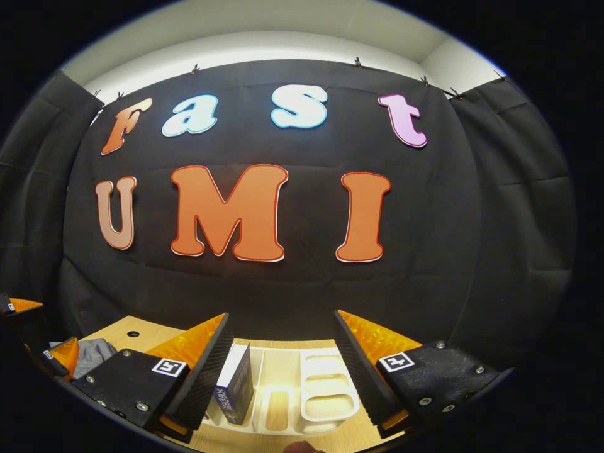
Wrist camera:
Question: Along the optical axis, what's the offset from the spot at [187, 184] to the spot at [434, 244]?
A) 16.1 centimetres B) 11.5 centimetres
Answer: B)

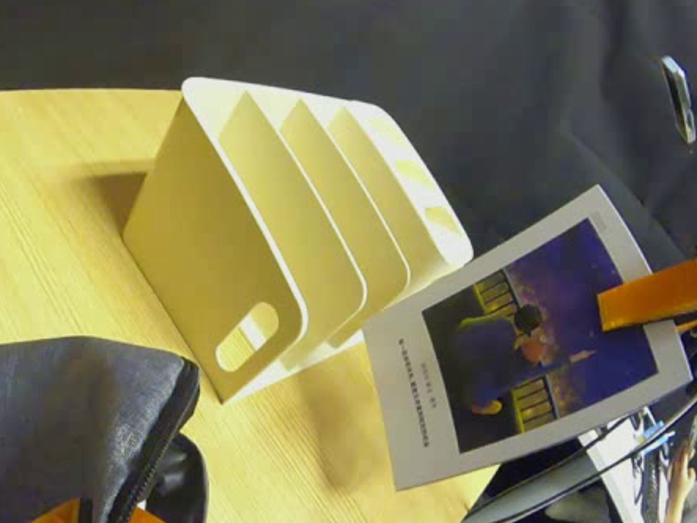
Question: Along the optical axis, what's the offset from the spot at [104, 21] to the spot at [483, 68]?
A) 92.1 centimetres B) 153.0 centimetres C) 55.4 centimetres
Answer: A)

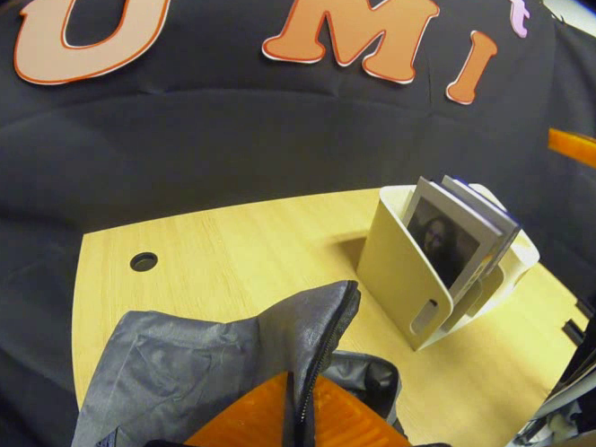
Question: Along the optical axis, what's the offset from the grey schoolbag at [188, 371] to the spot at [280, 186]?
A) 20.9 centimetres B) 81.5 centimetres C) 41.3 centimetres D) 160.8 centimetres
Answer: C)

